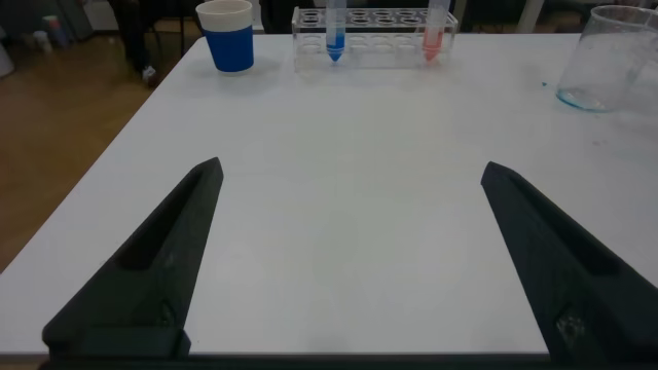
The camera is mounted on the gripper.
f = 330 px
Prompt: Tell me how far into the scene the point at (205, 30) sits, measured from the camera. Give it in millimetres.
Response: 460 mm

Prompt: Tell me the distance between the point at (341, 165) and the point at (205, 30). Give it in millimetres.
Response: 293 mm

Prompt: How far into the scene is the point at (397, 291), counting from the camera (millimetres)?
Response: 240 mm

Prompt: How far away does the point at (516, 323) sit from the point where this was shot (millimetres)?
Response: 222 mm

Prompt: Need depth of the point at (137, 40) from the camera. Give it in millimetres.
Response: 1939 mm

